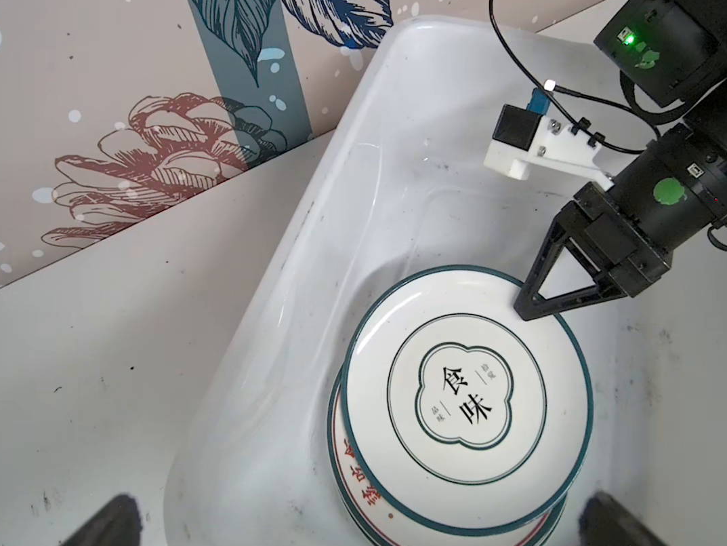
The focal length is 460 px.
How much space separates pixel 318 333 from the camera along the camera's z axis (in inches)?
14.40

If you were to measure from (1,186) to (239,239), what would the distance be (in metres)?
0.214

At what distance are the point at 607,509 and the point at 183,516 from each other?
192 millimetres

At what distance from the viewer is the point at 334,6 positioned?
1.511ft

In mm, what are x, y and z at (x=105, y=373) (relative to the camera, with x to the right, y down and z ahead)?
(-230, 82, 407)

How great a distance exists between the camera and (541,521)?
31.8 centimetres

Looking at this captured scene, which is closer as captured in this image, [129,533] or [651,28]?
[129,533]

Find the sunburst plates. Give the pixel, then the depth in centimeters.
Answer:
(354,469), 33.4 centimeters

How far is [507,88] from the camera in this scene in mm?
415

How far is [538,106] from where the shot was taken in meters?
0.336

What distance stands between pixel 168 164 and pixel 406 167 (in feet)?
0.829

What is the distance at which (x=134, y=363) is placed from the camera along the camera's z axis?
41.0 centimetres

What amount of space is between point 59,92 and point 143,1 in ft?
0.337

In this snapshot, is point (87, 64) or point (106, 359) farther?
point (106, 359)

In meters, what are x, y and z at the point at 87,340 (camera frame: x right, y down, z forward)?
(-0.256, 0.058, 0.422)

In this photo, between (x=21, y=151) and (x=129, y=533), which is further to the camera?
(x=21, y=151)

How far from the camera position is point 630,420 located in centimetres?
36.7

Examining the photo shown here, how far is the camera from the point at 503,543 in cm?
31.4
